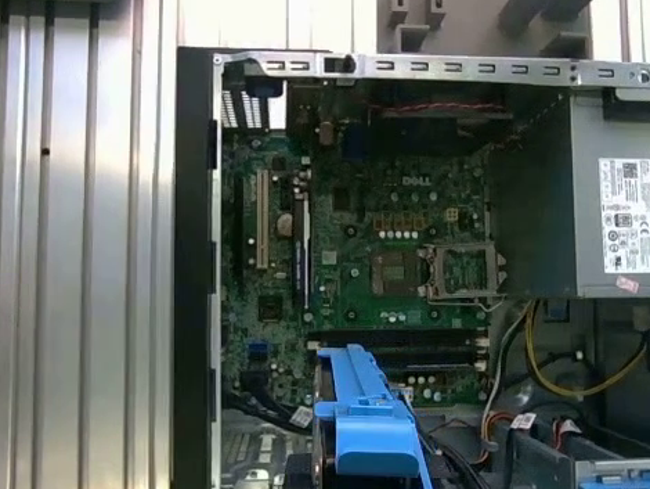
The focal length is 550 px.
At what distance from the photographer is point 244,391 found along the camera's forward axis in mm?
463

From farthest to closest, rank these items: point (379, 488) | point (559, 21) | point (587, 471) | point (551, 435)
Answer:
point (559, 21) → point (551, 435) → point (587, 471) → point (379, 488)

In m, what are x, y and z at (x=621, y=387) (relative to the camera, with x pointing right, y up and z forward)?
(0.252, -0.121, 0.456)

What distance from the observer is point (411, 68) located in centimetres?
35.0

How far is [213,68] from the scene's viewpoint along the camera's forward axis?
345mm

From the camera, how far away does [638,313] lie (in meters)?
0.428

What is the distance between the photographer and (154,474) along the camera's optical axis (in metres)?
0.473

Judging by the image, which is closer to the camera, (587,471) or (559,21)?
(587,471)

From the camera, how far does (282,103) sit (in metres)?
0.426

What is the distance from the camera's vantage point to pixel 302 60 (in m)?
0.345

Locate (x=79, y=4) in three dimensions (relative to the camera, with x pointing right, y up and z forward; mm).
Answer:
(-229, 223, 519)

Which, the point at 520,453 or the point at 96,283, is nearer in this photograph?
the point at 520,453

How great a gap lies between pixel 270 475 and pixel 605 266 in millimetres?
256

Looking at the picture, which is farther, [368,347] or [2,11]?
[2,11]

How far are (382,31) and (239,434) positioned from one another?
38.9 cm

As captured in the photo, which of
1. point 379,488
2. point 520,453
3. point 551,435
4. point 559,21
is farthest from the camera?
point 559,21

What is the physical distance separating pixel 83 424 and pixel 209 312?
0.238 meters

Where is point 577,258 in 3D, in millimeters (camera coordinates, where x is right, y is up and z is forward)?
(167, -9, 361)

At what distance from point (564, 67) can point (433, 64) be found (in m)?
0.088

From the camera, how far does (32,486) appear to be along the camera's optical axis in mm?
465

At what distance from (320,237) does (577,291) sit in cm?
22.0

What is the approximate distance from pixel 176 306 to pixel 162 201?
20.5cm

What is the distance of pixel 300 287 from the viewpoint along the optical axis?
16.32 inches
